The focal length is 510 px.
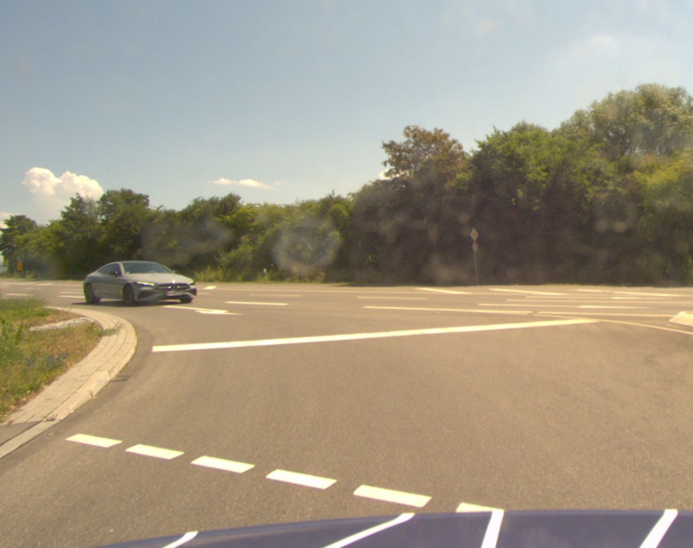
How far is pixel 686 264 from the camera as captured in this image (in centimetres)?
2321

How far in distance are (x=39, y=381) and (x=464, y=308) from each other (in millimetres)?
9437

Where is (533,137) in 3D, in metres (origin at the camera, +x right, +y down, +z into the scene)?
(11.97, -8.82, 30.80)

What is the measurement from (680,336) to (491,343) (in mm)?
3225

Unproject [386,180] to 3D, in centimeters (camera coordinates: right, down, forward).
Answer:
(280, -612, 3390)

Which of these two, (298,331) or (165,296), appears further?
(165,296)

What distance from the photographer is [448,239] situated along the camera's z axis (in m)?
33.7

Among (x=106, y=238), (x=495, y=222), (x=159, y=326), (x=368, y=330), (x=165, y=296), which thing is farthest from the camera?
(x=106, y=238)

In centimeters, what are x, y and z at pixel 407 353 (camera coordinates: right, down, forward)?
(101, 123, 804)

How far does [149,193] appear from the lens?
7237cm

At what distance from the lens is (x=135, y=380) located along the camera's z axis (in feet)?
25.8

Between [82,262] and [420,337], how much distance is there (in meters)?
70.7

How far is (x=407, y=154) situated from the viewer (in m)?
33.6

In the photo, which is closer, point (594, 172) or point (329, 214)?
point (594, 172)

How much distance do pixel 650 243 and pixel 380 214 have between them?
19218mm

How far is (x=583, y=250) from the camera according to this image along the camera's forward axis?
1091 inches

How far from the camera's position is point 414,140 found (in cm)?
3459

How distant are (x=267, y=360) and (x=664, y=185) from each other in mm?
23176

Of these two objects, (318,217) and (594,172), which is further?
(318,217)

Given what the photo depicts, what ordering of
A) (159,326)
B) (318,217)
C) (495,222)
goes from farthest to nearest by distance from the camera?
(318,217), (495,222), (159,326)

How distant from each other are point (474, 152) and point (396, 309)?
2021cm

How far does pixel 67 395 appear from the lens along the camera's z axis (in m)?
6.92

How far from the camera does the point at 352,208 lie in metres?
42.1
